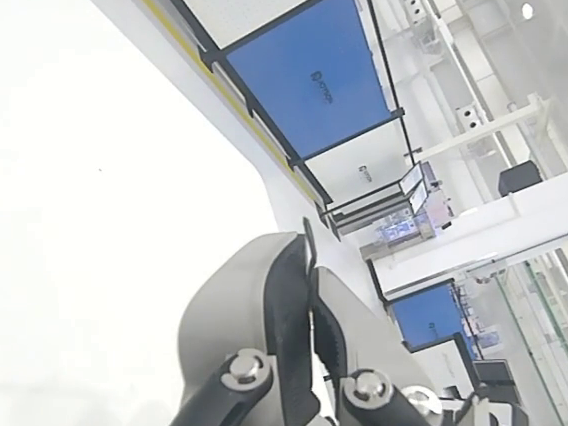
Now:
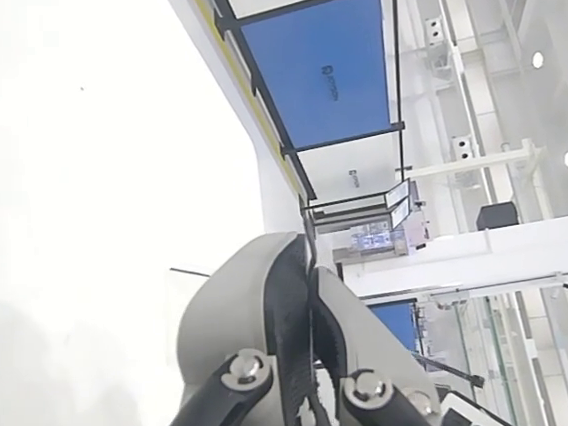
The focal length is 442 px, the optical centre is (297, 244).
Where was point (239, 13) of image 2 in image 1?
[222, 44]
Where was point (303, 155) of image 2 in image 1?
[311, 163]
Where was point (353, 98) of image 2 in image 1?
[348, 96]
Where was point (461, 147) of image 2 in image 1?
[467, 117]
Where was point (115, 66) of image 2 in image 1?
[112, 142]
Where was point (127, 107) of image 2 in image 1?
[130, 175]
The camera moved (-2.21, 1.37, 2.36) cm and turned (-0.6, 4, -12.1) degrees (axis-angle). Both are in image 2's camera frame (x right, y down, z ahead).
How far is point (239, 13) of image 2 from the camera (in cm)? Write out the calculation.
Same point in image 1: (222, 44)
Lens distortion: small
Without the rotation = (222, 44) rotated by (0.6, -4, 12.1) degrees = (235, 21)
Shift in y = 21 − 13 = 8 px, too small to triangulate
Depth by eye ≈ 207.5 cm
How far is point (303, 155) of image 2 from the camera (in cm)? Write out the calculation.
Same point in image 1: (311, 163)
Lens distortion: small
Without the rotation = (311, 163) rotated by (0.6, -4, 12.1) degrees = (298, 160)
Shift in x = 298 − 303 = -5 px, too small to triangulate
Depth by eye ≈ 313.4 cm
